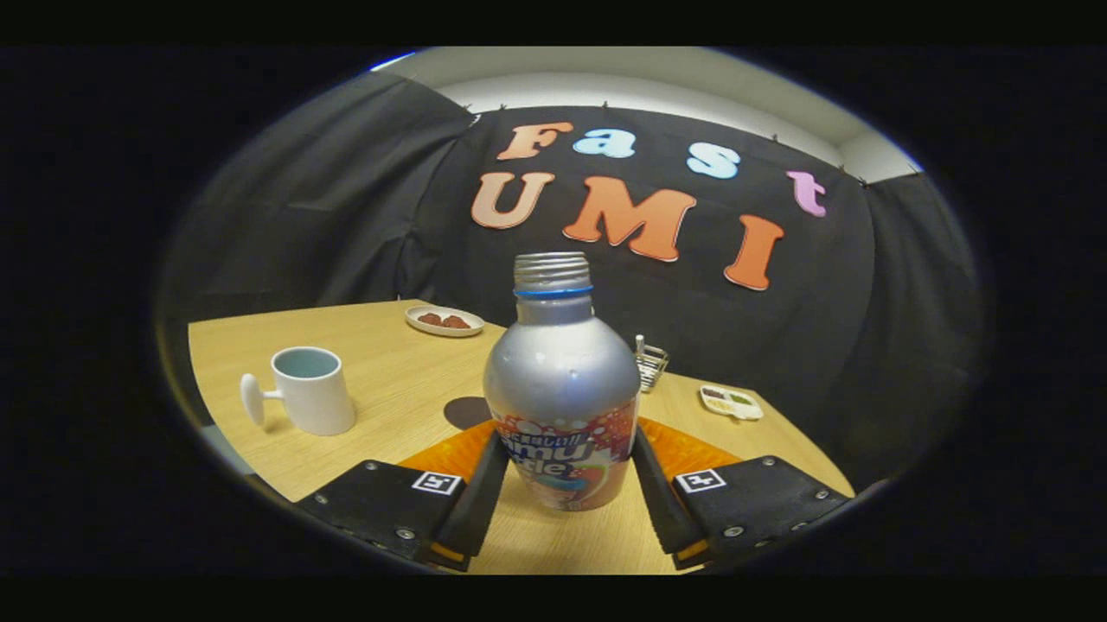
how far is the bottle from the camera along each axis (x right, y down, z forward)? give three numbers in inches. [0.0, 1.0, 3.6]
